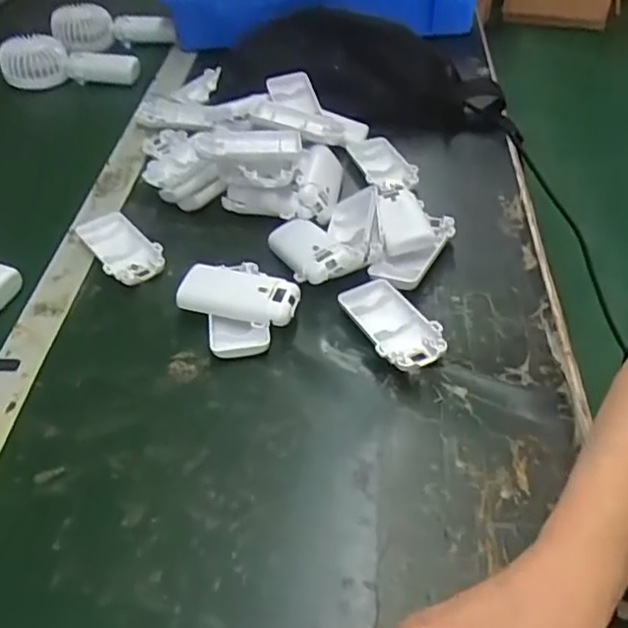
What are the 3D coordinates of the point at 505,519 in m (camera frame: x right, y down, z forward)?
(0.116, 0.124, 0.367)

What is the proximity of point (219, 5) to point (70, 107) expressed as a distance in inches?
10.51

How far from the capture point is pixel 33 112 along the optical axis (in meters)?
0.905

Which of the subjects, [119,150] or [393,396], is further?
[119,150]

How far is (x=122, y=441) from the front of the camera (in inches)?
16.53

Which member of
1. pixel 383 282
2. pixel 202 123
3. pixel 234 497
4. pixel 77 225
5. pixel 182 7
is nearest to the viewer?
pixel 234 497

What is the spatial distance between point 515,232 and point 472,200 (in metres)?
0.145

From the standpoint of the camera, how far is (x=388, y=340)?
45.0 centimetres

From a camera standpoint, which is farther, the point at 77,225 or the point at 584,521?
the point at 77,225

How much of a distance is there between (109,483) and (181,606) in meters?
0.098

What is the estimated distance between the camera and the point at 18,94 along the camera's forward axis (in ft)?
2.918

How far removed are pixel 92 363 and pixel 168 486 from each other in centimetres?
13.2

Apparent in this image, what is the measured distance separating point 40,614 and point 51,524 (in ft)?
0.173

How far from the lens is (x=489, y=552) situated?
0.354 m

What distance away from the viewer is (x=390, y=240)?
1.695 feet

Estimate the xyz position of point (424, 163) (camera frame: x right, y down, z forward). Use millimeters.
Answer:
(123, -166, 673)

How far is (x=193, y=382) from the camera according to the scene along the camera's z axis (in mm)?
453

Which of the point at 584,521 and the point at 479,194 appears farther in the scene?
the point at 479,194

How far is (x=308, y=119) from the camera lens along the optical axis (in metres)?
0.630

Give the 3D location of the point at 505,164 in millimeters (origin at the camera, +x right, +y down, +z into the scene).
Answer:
(205, -160, 652)

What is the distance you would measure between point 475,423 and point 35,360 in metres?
0.330

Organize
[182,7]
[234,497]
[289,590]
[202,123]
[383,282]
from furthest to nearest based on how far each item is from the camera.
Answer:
[182,7] → [202,123] → [383,282] → [234,497] → [289,590]

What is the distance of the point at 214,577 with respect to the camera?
0.348m
